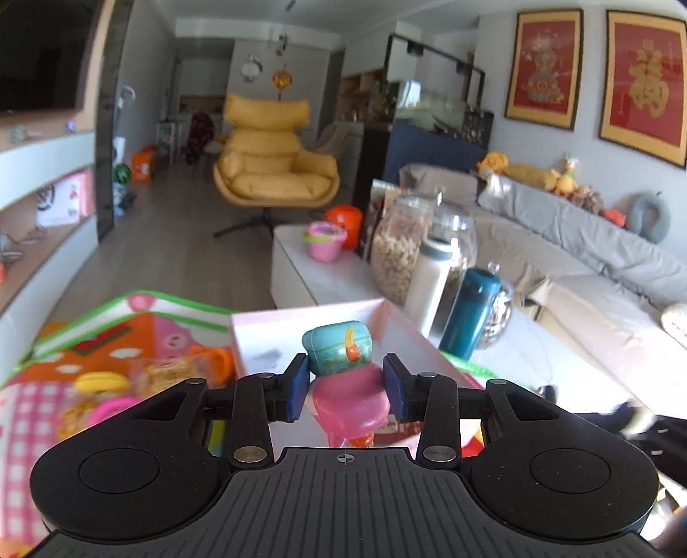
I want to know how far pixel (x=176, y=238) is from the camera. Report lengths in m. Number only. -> 1.920
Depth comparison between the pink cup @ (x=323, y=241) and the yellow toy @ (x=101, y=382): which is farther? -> pink cup
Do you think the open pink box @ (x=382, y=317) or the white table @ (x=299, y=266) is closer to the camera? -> open pink box
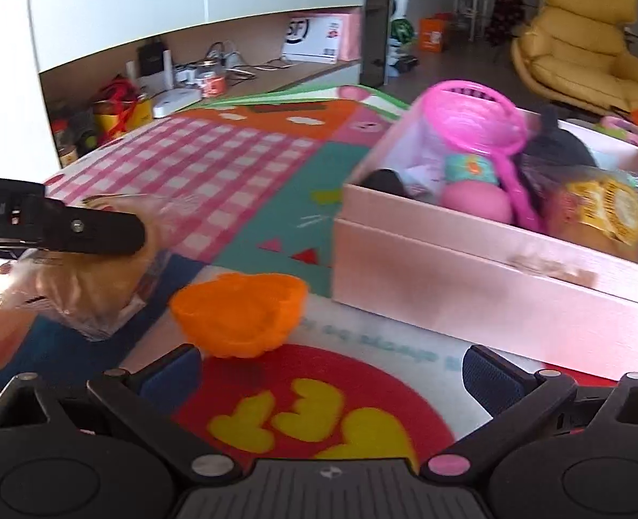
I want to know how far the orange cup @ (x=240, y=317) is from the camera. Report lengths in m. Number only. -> 0.161
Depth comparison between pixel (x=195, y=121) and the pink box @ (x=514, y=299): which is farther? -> pixel (x=195, y=121)
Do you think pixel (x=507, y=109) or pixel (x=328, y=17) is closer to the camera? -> pixel (x=507, y=109)
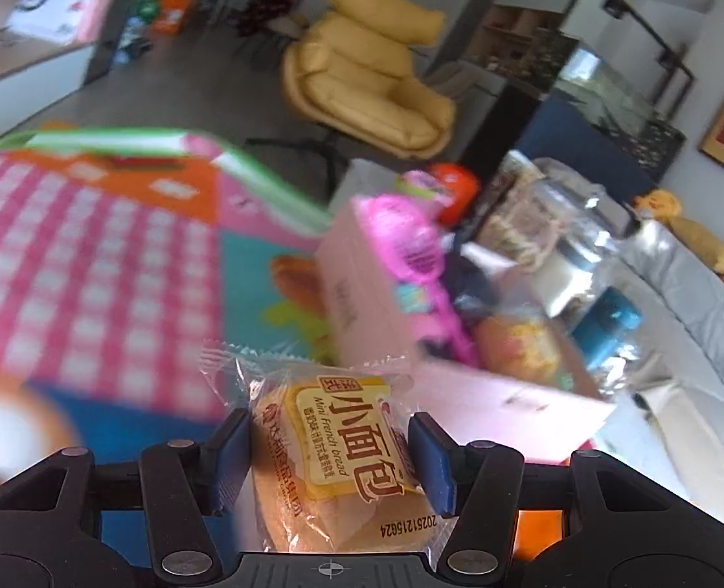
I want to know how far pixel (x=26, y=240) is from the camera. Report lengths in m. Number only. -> 0.245
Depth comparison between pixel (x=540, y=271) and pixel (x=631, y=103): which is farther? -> pixel (x=631, y=103)
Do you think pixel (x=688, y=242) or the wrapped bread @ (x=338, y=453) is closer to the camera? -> wrapped bread @ (x=338, y=453)
